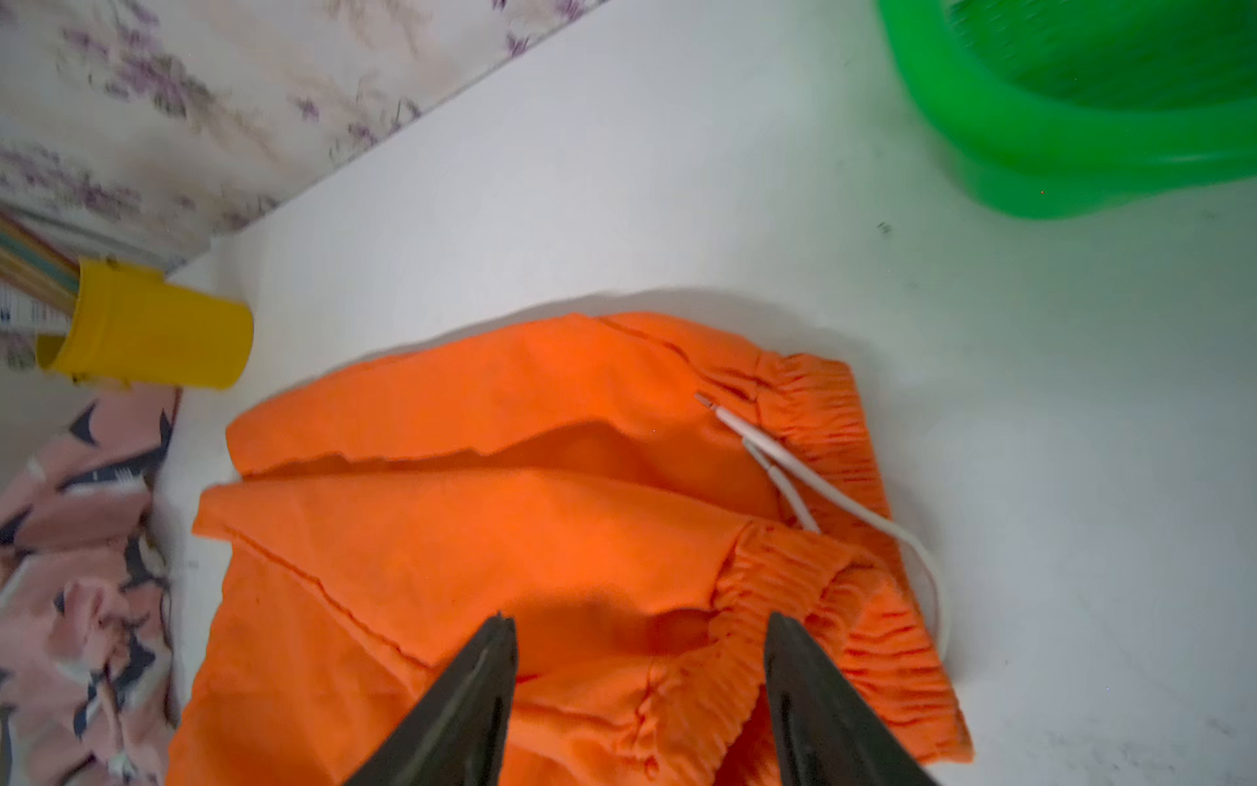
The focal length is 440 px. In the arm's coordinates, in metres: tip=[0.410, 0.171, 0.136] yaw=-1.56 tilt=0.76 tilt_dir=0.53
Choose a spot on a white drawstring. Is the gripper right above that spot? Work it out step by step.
White drawstring: at (761, 446)
Spot straight below the gripper: (719, 573)
Offset right in the image ~ 0.012 m
Offset up in the image ~ 0.045 m
Image right, in the arm's axes = (cos(yaw), sin(yaw)) = (cos(-1.56), sin(-1.56)) = (0.011, -1.000)
Image up, in the arm's axes = (-sin(yaw), cos(yaw)) = (1.000, 0.011)
Move = offset right * image right + offset up * image up = 0.012 * (0.011, -1.000) + 0.045 * (1.000, 0.011) = (0.045, -0.012) m
Goal = tip + move = (0.410, 0.171) + (0.045, -0.012) = (0.455, 0.159) m
Distance to move = sqrt(0.045**2 + (-0.012)**2) = 0.047 m
Lined up (within 0.02 m)? 0.047 >= 0.02, so no
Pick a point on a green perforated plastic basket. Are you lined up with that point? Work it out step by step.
Green perforated plastic basket: at (1067, 80)
Spot straight below the gripper: (719, 573)
Offset right in the image ~ 0.140 m
Offset up in the image ~ 0.185 m
Image right, in the arm's axes = (cos(yaw), sin(yaw)) = (cos(-1.56), sin(-1.56)) = (0.011, -1.000)
Image up, in the arm's axes = (-sin(yaw), cos(yaw)) = (1.000, 0.011)
Move = offset right * image right + offset up * image up = 0.140 * (0.011, -1.000) + 0.185 * (1.000, 0.011) = (0.187, -0.138) m
Goal = tip + move = (0.410, 0.171) + (0.187, -0.138) = (0.597, 0.033) m
Distance to move = sqrt(0.187**2 + (-0.138)**2) = 0.232 m
Lined up (within 0.02 m)? 0.232 >= 0.02, so no
